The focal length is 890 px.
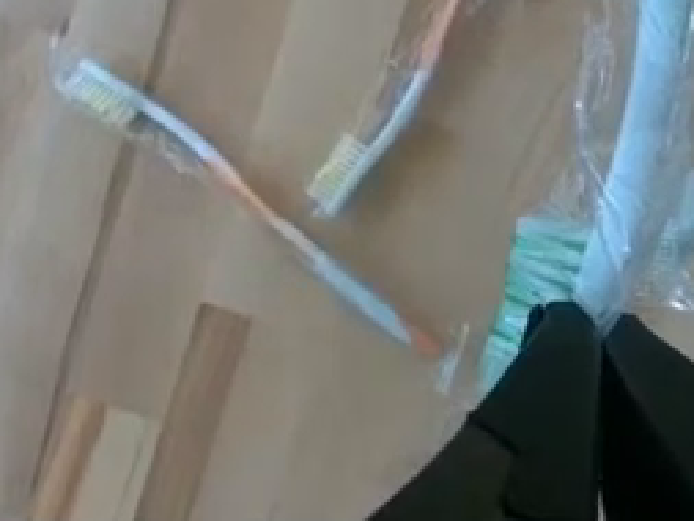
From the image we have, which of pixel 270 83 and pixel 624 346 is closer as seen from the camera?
pixel 624 346

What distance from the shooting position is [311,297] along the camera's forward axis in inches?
14.35

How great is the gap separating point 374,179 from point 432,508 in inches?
11.64

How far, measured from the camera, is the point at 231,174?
365 millimetres

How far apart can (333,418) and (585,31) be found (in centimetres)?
18.2

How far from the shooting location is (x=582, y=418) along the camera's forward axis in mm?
75

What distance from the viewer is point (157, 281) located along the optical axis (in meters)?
0.38

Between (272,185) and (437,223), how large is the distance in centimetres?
6.8

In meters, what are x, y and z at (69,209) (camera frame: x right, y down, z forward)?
(-0.110, -0.022, 0.387)

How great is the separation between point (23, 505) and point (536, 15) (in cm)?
29.0

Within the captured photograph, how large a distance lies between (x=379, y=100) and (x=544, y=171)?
0.231 ft

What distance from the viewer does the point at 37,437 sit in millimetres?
399

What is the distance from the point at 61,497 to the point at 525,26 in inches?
10.60

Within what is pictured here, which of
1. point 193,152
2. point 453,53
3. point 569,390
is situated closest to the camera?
point 569,390

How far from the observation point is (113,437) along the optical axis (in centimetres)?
39.0

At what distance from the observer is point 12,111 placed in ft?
1.28

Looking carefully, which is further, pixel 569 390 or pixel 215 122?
pixel 215 122

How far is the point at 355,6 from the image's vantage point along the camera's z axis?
351 mm

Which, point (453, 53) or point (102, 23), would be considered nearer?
point (453, 53)

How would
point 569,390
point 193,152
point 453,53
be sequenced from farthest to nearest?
1. point 193,152
2. point 453,53
3. point 569,390

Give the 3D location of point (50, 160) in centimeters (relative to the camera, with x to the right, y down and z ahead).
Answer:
(-11.8, -4.2, 38.8)

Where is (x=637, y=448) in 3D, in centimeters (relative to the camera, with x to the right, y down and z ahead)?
(2.6, 1.7, 7.9)

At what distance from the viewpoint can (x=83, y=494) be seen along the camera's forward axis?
396 millimetres
